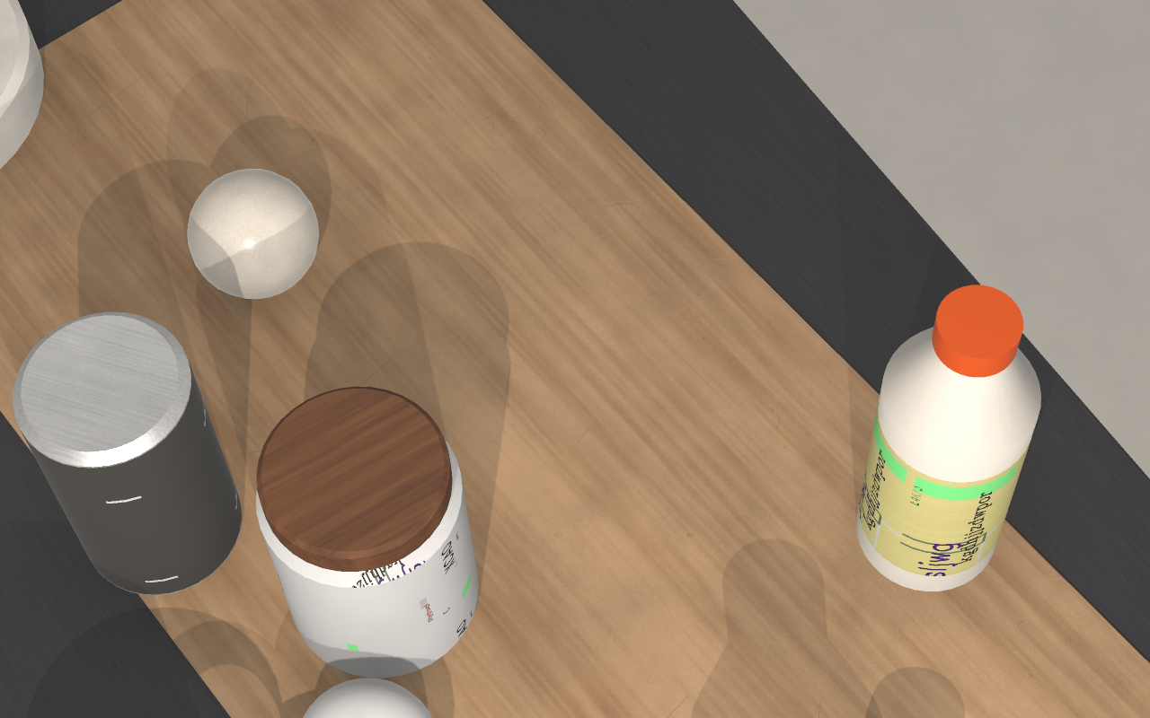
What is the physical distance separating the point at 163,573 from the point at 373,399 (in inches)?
5.19

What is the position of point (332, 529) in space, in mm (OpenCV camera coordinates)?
(-86, 61, 761)

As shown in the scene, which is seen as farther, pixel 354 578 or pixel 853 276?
pixel 853 276

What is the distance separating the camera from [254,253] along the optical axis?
0.902m

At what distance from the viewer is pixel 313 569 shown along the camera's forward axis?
0.772 m

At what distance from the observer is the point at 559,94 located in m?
0.997

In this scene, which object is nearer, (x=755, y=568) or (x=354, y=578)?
(x=354, y=578)

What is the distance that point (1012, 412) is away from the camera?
29.94 inches

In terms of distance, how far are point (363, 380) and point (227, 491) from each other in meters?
0.093

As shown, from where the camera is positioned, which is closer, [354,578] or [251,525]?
[354,578]

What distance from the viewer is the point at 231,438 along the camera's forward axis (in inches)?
35.83

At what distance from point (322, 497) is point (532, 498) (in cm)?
14.4

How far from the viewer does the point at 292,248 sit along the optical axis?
909 millimetres

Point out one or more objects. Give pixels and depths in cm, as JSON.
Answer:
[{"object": "bottle", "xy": [949, 443], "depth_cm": 76.3}, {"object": "jar", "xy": [368, 530], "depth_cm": 76.0}]

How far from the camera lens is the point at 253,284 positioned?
91.2cm

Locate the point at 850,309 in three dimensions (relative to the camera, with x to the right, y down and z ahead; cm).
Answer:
(12.1, -2.2, 93.6)

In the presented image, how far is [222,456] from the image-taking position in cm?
84.8

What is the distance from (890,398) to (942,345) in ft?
0.144
